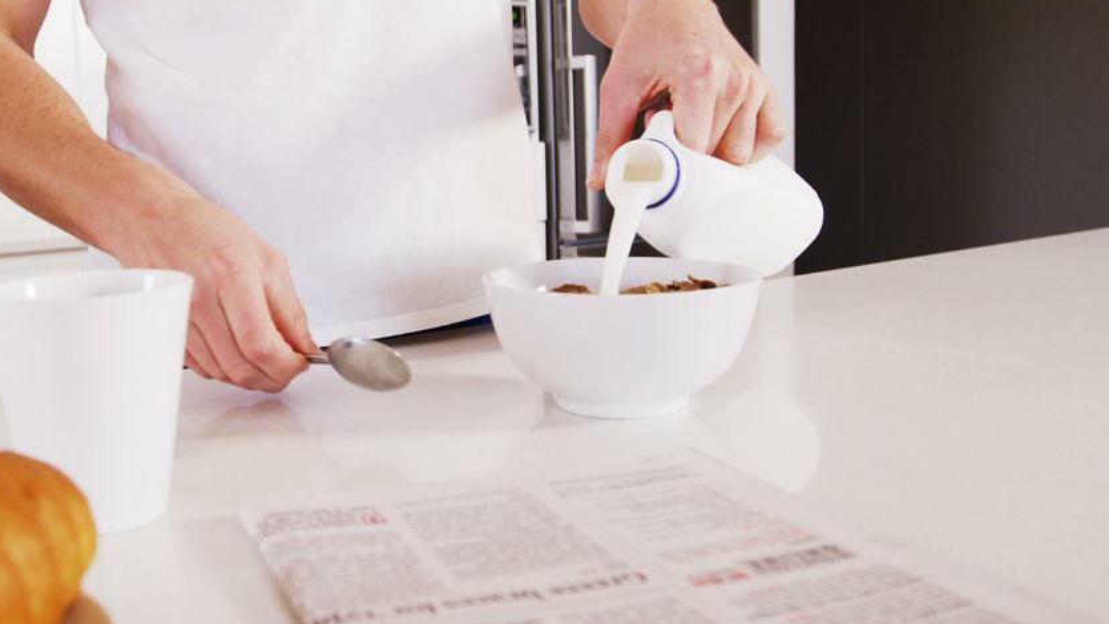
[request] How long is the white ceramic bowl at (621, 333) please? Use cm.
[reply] I'd guess 13.2 cm.
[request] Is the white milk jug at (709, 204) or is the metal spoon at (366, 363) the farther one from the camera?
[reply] The white milk jug lies farther out.
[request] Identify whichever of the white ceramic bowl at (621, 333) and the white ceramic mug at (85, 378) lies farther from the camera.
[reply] The white ceramic bowl is further away.
